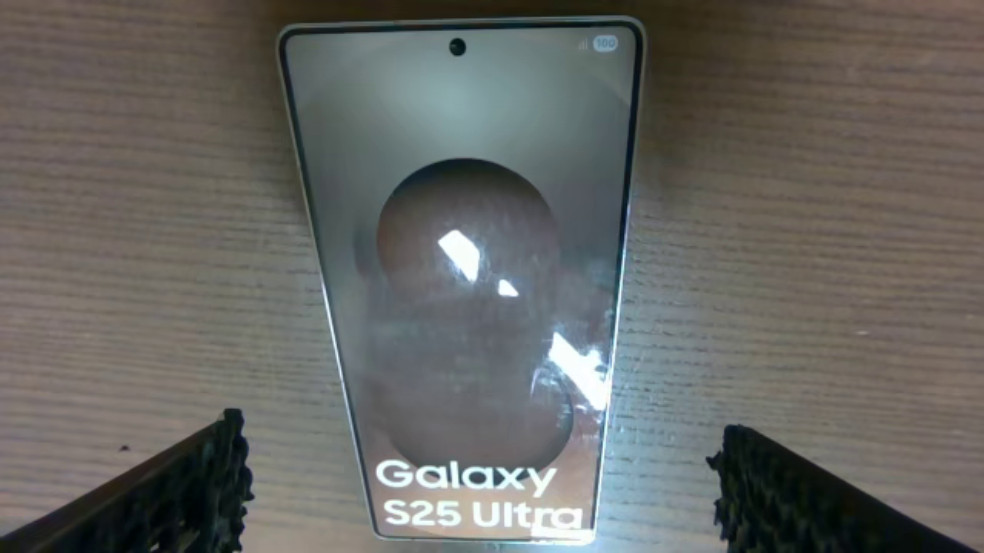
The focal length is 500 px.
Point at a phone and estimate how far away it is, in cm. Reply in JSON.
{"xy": [466, 117], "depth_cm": 10.7}
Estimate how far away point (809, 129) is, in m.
0.119
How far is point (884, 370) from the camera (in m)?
0.151
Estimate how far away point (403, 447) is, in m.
0.152
